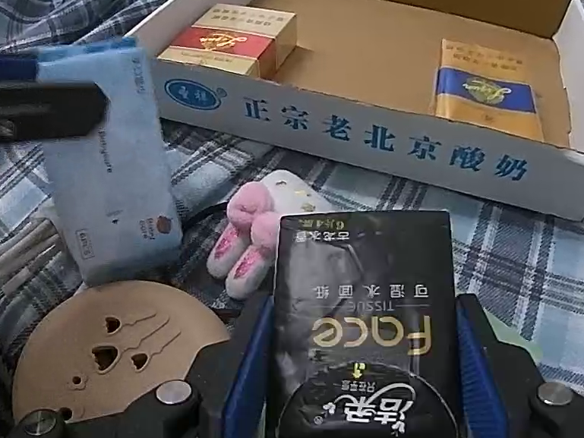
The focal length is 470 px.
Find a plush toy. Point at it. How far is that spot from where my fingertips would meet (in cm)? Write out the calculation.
Where the fingertips would meet: at (361, 313), depth ≈ 12.9 cm
Plush toy: at (243, 254), depth ≈ 16.4 cm
Ahead = object depth − fingertip depth = 16.4 − 12.9 = 3.5 cm
Right of the fingertips ≈ -4.2 cm
Down from the fingertips ≈ -1.1 cm
Total distance = √(ahead² + right² + down²) = √(3.5² + (-4.2)² + (-1.1)²) = 5.6 cm
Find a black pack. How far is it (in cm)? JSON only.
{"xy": [365, 374], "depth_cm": 10.1}
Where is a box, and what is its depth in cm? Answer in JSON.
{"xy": [352, 11], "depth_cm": 31.9}
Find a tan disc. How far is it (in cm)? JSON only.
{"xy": [112, 343], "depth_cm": 12.8}
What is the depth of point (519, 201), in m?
0.197
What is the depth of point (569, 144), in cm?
23.5
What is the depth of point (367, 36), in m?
0.295
